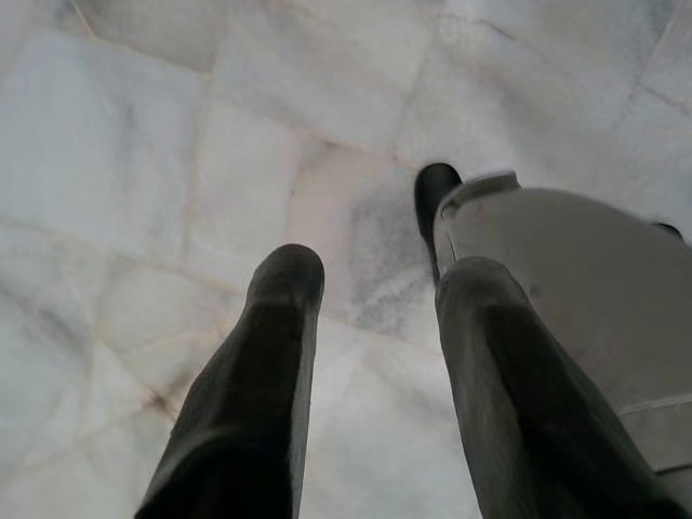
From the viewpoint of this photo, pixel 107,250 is 65.8 centimetres away.
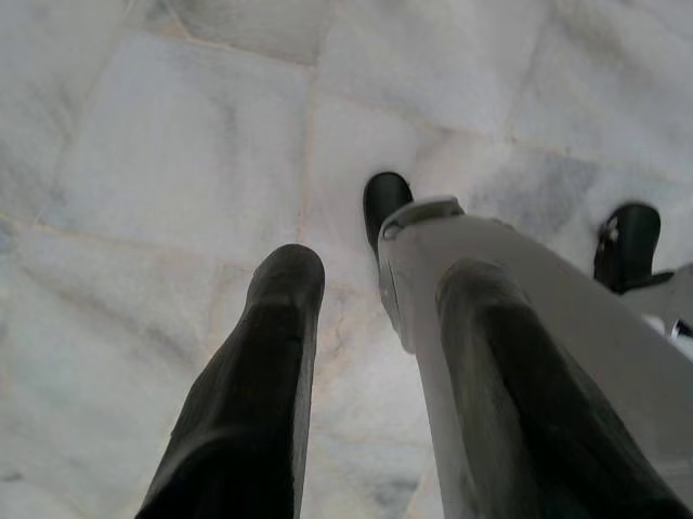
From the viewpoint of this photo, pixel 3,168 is 60.8 centimetres away.
